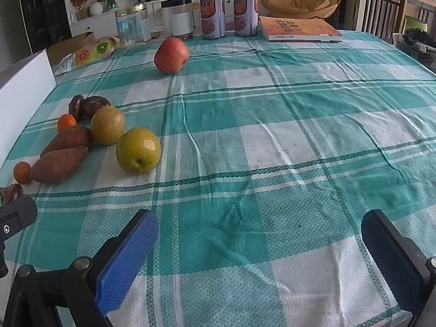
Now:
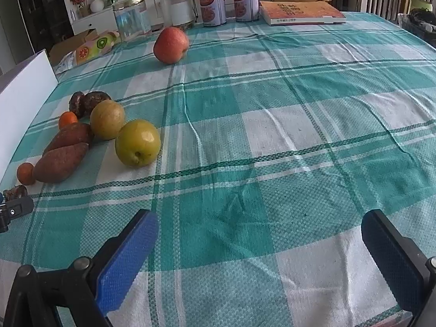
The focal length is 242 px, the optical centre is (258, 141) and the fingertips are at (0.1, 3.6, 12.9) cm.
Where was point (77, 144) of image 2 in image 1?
[77, 148]
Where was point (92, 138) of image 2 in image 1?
[91, 142]
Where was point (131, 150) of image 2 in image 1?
[132, 157]
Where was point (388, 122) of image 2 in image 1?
[379, 140]
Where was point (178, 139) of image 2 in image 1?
[177, 149]
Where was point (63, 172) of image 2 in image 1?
[62, 174]
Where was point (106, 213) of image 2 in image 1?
[105, 217]
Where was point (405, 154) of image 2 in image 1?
[395, 171]
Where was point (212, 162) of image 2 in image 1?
[210, 173]
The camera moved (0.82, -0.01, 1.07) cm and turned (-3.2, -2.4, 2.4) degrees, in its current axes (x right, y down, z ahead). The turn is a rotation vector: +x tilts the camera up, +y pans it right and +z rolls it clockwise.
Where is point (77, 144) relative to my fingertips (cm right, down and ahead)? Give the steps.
Match in image 1: (77, 148)
Lens distortion: noticeable, but triangulation still works here
Corrected for the turn = (77, 148) rotated by (3.2, 2.4, -2.4) degrees = (93, 142)
Disparity in x = 93 - 77 = 16 px
Pixels from centre = 93 - 258 = -165 px
Depth = (focal length * move right - pixels from centre * move ahead) / disparity = (242 * 0.82 - (-165) * 1.07) / 16 = (198.44 - (-176.55)) / 16 = 374.99 / 16 = 23.4 cm
Right of the camera: about -22.1 cm
Down from the camera: about 0.4 cm
Offset = (right, down, depth) - fingertips = (-22.1, 0.4, 23.4) - (0.1, 3.6, 12.9) = (-22.2, -3.2, 10.5) cm
Between the fingers? no
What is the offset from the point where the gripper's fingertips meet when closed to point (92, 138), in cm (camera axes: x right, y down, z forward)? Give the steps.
Match in image 1: (91, 142)
Lens distortion: too large to triangulate
Depth by eye: about 25.7 cm
Right of the camera: about -21.3 cm
Down from the camera: about -0.4 cm
Offset = (right, down, depth) - fingertips = (-21.3, -0.4, 25.7) - (0.1, 3.6, 12.9) = (-21.4, -4.0, 12.8) cm
Between the fingers? no
